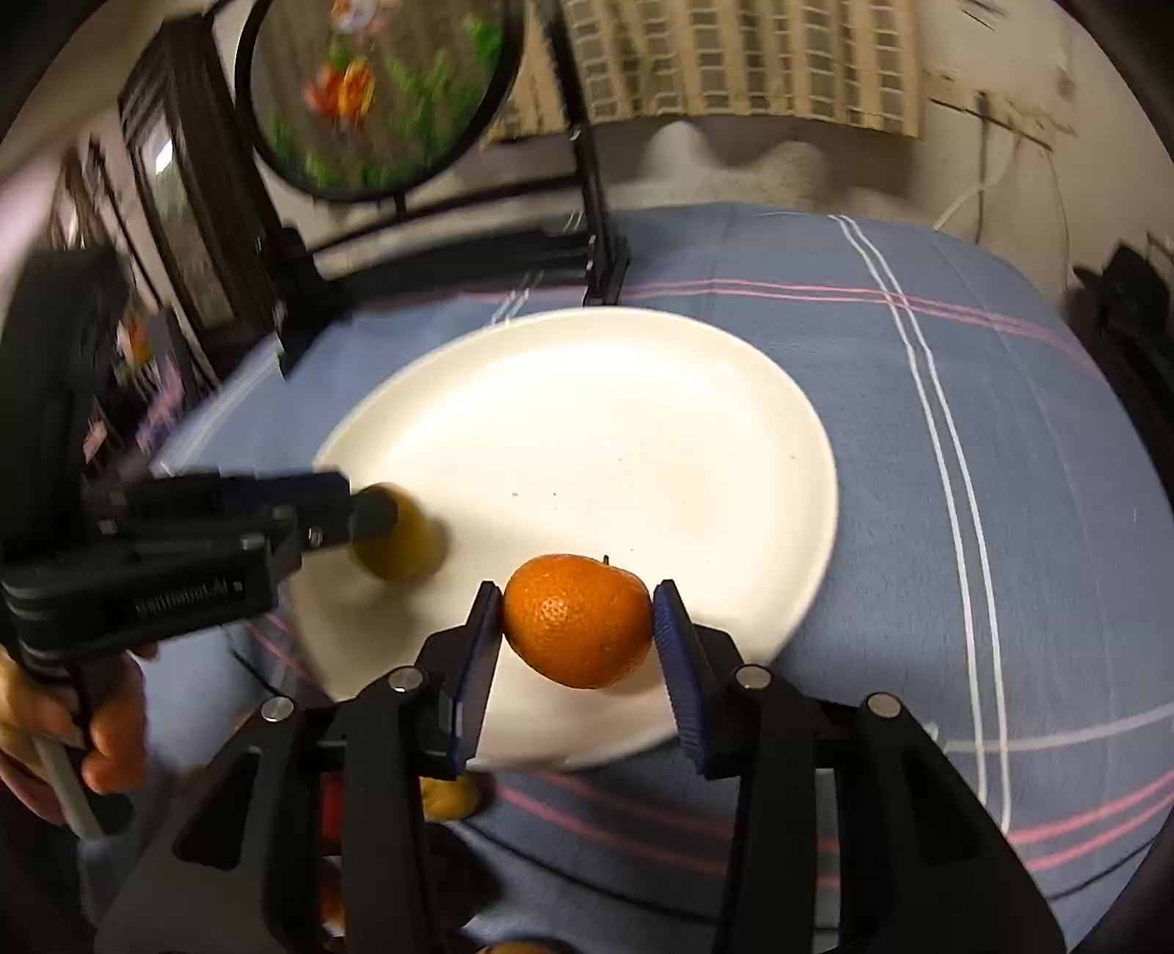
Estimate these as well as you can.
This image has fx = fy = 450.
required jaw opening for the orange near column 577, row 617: 4 cm
